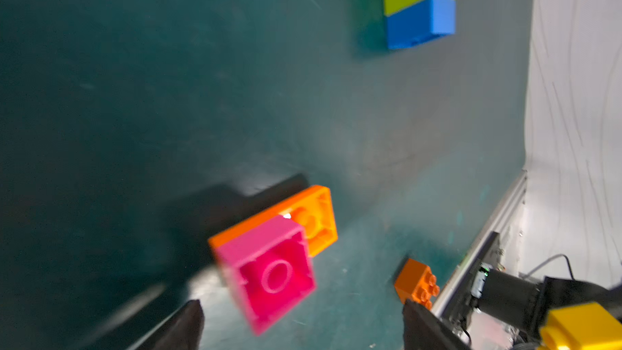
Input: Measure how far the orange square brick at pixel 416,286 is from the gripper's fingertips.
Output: about 5.7in
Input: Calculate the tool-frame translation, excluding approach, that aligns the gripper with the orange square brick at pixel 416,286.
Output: right by 3.8in, then down by 2.9in
